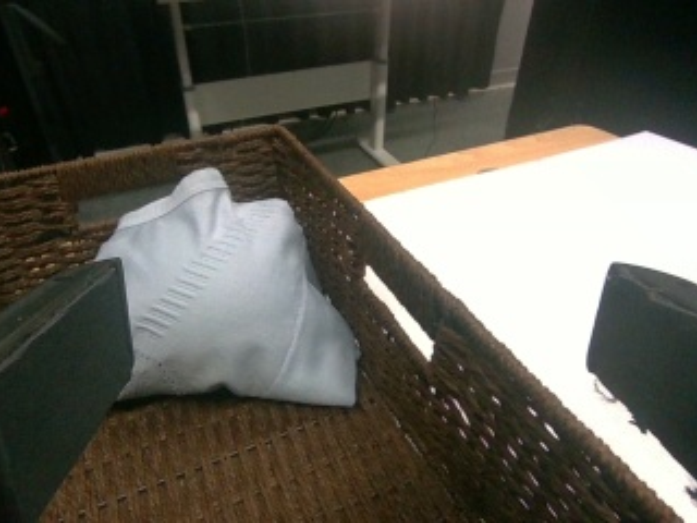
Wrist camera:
<question>Camera distance of the spot at pixel <273, 323>?</question>
<answer>27.6cm</answer>
<question>Okay, the spot at pixel <671, 33> versus the spot at pixel <447, 125>: which one's closer to the camera?</question>
<answer>the spot at pixel <671, 33></answer>
<question>From where this photo was taken, how far away is the spot at pixel <175, 57>?</question>
<answer>152.0cm</answer>
<question>Distance of the spot at pixel <292, 290> from the lens?</question>
<answer>29.1cm</answer>
<question>From this vantage point, how far off is the spot at pixel <288, 227>?</question>
<answer>31.2cm</answer>
